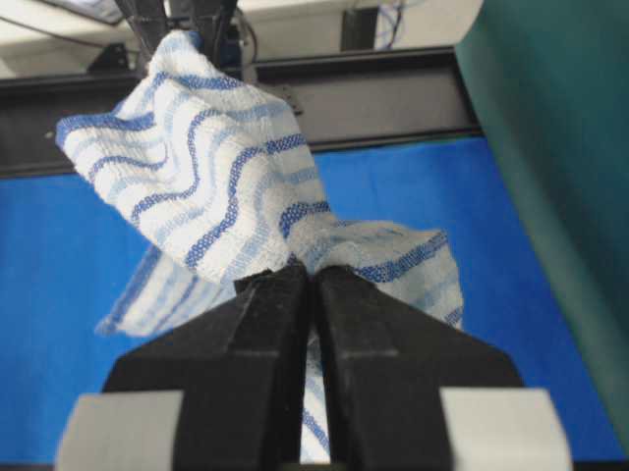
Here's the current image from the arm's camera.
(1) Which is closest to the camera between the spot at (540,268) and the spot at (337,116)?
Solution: The spot at (540,268).
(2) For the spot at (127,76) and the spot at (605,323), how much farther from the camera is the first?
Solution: 21.4 centimeters.
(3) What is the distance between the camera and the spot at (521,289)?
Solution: 66.2 centimeters.
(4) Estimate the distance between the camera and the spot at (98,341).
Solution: 59.3 centimeters.
